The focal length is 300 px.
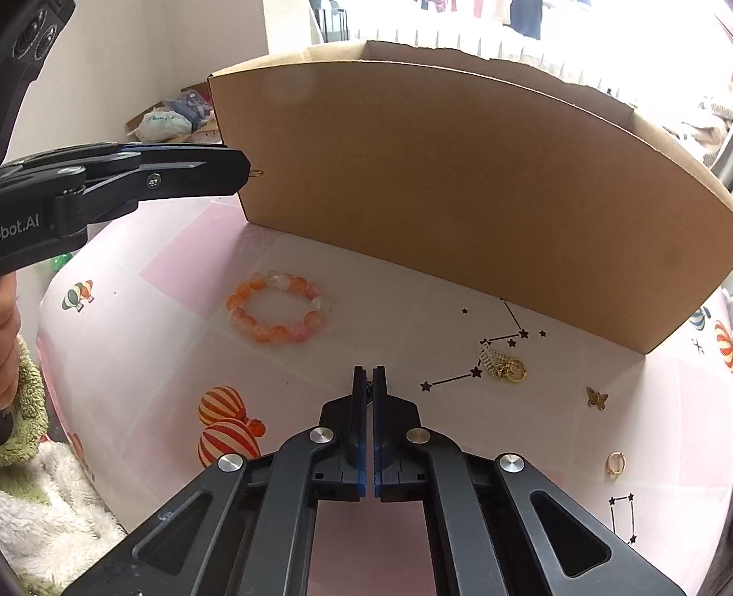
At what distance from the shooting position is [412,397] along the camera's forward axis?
0.144 meters

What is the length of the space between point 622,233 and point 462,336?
112 mm

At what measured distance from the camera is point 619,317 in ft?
0.469

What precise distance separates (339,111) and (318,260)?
103 mm

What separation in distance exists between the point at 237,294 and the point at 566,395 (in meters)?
0.214

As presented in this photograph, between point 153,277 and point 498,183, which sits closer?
point 498,183

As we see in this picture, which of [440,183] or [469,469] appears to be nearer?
[469,469]

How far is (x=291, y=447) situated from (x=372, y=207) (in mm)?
143

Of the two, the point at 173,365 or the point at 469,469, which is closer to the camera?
the point at 469,469

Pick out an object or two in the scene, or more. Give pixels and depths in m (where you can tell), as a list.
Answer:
- orange bead bracelet [277,307]
- gold keychain [503,367]: 0.149 m
- table [149,354]: 0.161 m
- fluffy towel [43,494]

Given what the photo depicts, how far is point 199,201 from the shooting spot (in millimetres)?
271

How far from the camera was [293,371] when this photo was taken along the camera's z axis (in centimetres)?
15.3

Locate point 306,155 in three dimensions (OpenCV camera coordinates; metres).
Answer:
(-0.037, -0.087, 0.165)

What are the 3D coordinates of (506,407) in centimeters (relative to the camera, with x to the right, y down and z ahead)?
(7.3, 5.6, 13.5)

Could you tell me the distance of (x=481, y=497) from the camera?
64 millimetres

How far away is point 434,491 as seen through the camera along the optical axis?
0.195ft

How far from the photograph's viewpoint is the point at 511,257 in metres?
0.159

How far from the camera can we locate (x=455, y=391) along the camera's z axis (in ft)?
0.471
